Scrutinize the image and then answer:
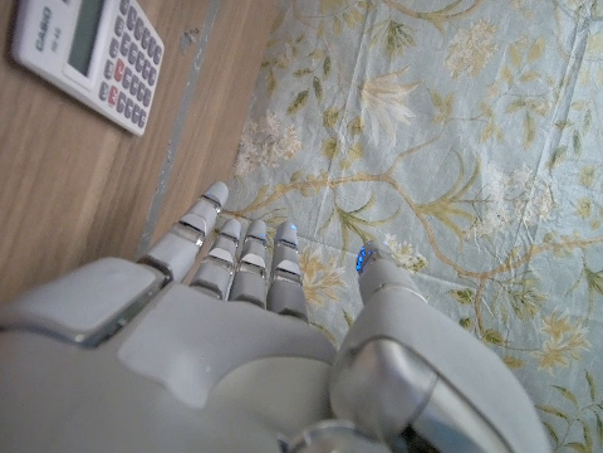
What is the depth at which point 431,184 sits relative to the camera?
49.8 cm

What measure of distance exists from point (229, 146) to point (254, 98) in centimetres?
12.5

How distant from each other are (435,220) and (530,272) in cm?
17.9

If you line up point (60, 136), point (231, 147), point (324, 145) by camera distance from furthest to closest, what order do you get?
point (324, 145), point (231, 147), point (60, 136)

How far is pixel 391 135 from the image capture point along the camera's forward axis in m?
0.496

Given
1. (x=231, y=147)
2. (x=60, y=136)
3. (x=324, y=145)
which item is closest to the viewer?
(x=60, y=136)

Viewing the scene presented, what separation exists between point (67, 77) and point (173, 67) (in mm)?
108

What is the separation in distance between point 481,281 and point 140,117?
0.552 meters

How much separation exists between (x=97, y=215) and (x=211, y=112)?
19.6 cm

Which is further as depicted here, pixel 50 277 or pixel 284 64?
pixel 284 64

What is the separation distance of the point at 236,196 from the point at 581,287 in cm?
60.8

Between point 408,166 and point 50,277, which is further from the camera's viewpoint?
point 408,166

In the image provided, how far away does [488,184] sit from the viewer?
0.502m

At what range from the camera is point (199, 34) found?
9.04 inches

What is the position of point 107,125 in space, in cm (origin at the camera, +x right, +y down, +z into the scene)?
(-10.7, -5.1, 14.4)

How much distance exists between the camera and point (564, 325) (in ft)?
1.740

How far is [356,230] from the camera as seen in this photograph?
1.626ft

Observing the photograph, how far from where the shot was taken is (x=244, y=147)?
19.50 inches

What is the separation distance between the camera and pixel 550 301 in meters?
0.524

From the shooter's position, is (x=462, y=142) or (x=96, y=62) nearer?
(x=96, y=62)

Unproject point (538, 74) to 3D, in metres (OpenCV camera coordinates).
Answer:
(0.375, -0.224, 0.504)

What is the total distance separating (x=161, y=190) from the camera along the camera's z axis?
232mm

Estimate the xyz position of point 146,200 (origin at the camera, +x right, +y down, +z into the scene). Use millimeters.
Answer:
(-123, -19, 209)
